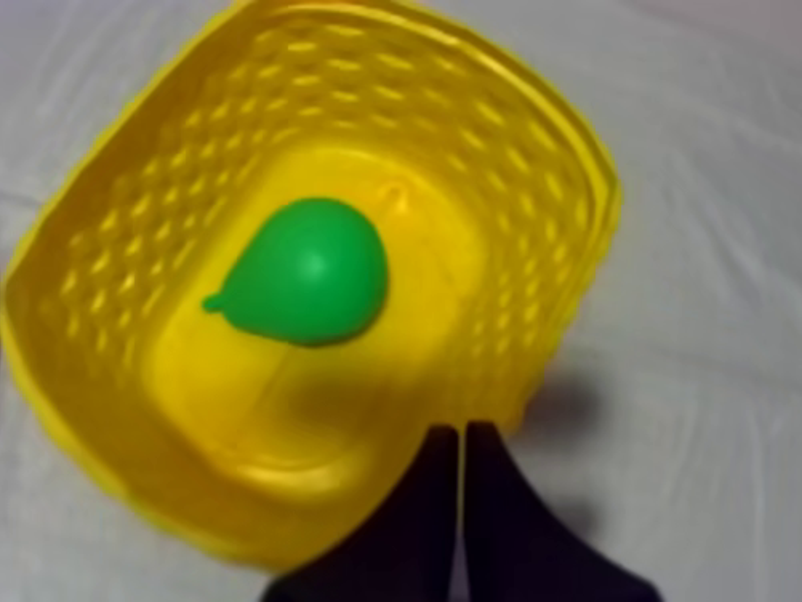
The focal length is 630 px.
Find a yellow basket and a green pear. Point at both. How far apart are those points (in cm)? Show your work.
Yellow basket: pixel (106, 256), depth ≈ 21.5 cm
Green pear: pixel (308, 272), depth ≈ 25.6 cm
Offset across the image ≈ 7.6 cm
Depth offset = 25.6 - 21.5 = 4.1 cm
Total distance = √(offset across the image² + depth offset²) = √(7.6² + 4.1²) = 8.6 cm
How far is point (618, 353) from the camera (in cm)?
31.3
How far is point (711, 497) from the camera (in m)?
0.300
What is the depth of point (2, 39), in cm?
28.6
